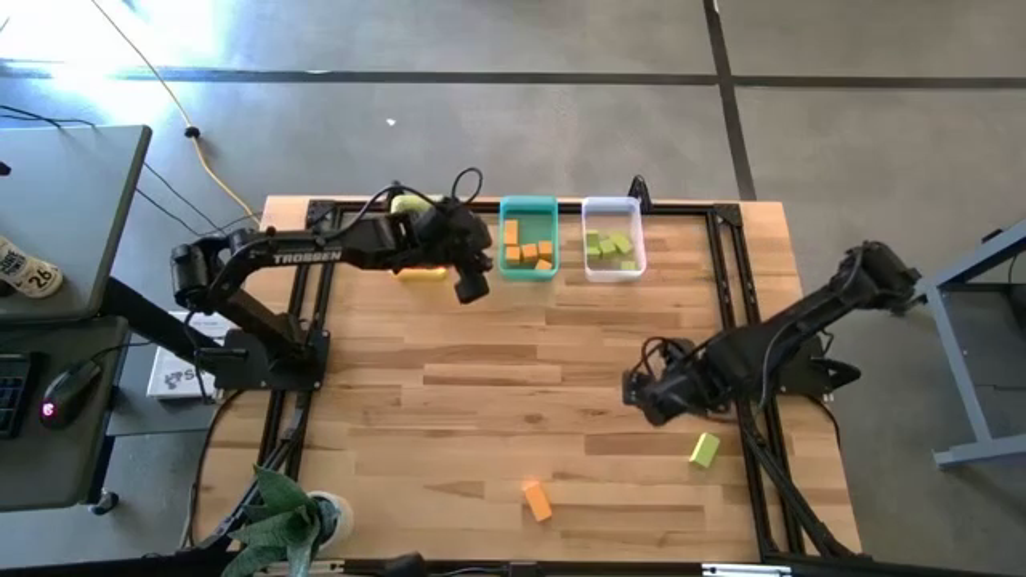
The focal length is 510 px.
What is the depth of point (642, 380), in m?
0.817
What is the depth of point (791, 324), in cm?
66.2
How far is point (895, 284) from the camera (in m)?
0.681
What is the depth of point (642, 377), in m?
0.820
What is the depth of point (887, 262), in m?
0.690
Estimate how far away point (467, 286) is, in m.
0.892
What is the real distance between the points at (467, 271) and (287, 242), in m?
0.310
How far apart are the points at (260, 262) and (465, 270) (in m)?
0.339
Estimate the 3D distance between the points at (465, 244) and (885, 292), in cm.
59.8
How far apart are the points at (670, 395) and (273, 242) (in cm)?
57.4
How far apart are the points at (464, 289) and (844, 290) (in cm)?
56.6
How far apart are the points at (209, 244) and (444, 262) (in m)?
0.345
